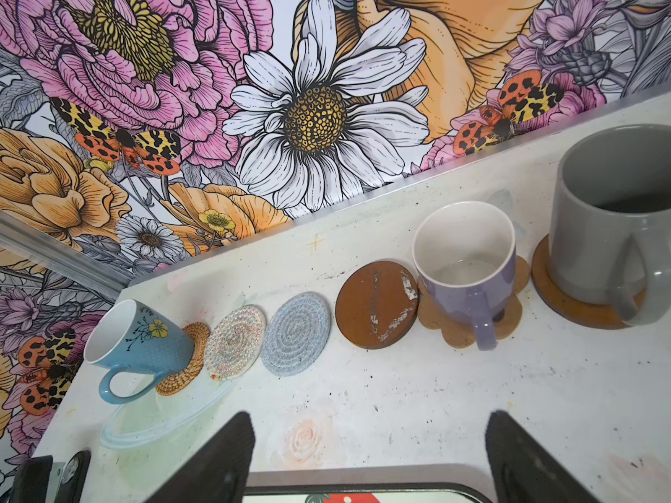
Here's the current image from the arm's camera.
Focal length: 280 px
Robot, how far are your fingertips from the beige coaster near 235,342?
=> about 378 mm
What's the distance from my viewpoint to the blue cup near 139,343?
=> about 361 mm
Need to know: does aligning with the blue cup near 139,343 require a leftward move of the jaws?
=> yes
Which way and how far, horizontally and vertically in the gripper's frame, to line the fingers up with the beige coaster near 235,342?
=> 191 mm to the left, 192 mm down
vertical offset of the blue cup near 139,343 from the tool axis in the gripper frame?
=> 157 mm down
